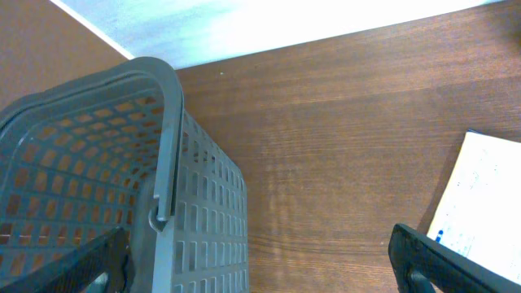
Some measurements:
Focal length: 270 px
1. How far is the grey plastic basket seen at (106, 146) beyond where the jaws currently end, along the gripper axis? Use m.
0.327 m
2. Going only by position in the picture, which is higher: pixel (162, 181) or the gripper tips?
pixel (162, 181)
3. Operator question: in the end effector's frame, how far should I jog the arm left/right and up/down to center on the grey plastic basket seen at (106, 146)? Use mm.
263 mm to the left, 122 mm down
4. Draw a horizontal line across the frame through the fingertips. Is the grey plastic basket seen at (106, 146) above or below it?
above
